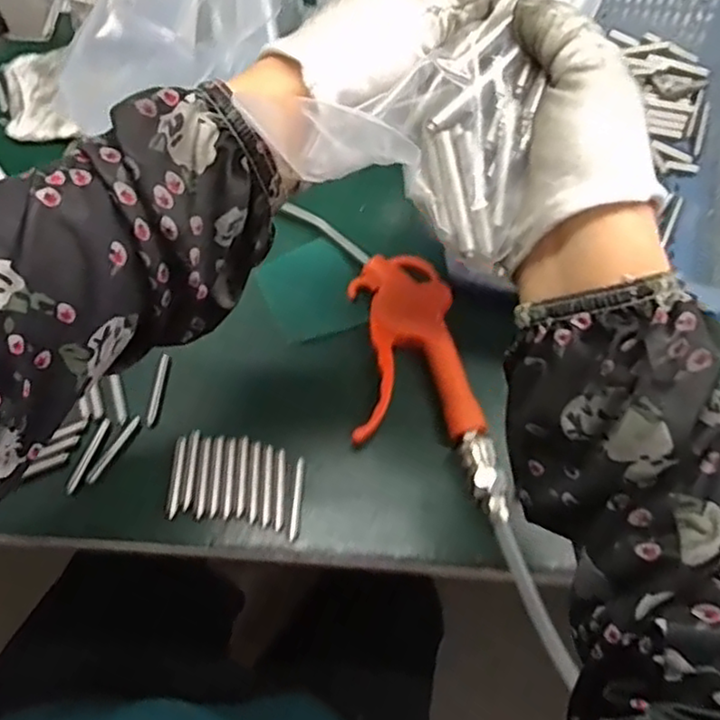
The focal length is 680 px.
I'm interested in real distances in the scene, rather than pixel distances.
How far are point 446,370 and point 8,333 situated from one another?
0.913 ft

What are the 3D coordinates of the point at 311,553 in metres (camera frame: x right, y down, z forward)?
(-0.030, 0.115, 0.404)

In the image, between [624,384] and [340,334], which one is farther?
[340,334]

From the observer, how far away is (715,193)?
49.6 centimetres

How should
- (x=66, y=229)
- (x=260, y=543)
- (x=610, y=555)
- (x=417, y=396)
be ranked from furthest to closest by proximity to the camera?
(x=417, y=396), (x=260, y=543), (x=610, y=555), (x=66, y=229)

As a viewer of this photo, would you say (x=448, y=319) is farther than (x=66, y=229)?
Yes

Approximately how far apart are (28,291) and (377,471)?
0.260 metres

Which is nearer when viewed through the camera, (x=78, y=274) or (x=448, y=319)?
(x=78, y=274)

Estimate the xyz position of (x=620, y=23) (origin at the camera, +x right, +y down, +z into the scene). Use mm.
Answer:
(205, -266, 545)

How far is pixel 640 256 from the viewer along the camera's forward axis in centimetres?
24.6

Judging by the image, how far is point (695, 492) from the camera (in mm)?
242

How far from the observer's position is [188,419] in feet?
1.460

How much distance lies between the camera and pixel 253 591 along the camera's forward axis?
42.13 inches

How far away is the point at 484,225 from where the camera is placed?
10.55 inches

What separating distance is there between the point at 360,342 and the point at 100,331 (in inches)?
9.31

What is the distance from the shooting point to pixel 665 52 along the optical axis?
0.548 meters

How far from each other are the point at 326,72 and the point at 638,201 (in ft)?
0.395

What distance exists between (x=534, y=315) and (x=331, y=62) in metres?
0.123

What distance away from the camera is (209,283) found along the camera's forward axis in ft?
0.871

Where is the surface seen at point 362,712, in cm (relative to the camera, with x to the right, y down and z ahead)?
(0.1, 27.2, 52.8)

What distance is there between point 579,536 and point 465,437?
0.520 feet

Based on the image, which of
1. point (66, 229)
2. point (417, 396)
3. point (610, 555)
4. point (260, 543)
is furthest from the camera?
point (417, 396)

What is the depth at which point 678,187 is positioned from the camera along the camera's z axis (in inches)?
20.73
